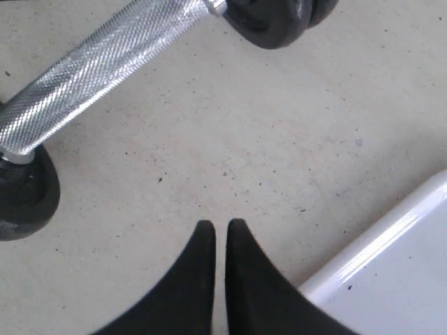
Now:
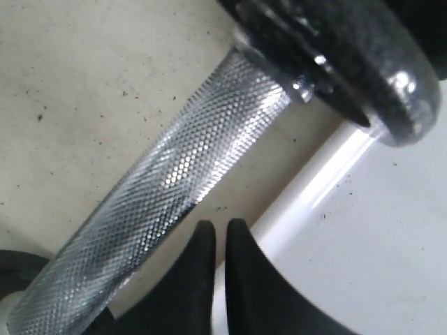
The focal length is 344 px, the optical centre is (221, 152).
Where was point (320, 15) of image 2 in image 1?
moved
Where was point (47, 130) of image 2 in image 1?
[164, 190]
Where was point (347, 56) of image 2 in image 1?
moved
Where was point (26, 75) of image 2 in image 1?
[158, 148]
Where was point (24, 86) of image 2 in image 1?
[154, 155]
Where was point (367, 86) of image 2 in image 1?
moved
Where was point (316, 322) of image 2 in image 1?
on the gripper
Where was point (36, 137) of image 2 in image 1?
[155, 194]
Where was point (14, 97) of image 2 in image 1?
[145, 162]
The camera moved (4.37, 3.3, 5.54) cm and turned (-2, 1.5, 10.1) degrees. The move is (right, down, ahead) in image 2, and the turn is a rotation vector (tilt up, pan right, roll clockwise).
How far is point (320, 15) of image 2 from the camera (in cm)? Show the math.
In image 1: it moved, so can't triangulate
Depth ~ 7.0 cm
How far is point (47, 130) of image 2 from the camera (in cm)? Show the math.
In image 1: (164, 190)
Lens distortion: small
With the camera's turn undone = (164, 190) rotated by (2, -1.5, -10.1) degrees = (161, 188)
Disparity in x = 161 - 47 = 114 px
Pixels from centre = 161 - 221 = -60 px
Depth = (focal length * move right - pixels from centre * move ahead) / disparity = (344 * 4.37 - (-60) * 5.54) / 114 = (1503.28 - (-332.4)) / 114 = 1835.68 / 114 = 16.1 cm
